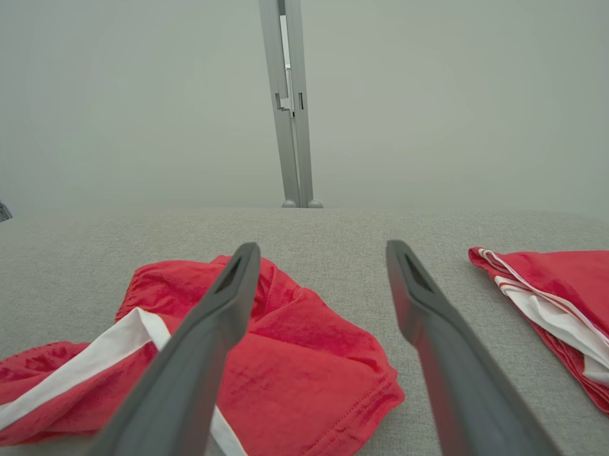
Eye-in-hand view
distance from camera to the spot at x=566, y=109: 0.612 meters.
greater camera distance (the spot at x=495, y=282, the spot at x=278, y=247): The spot at x=278, y=247.
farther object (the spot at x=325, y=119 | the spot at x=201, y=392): The spot at x=325, y=119.
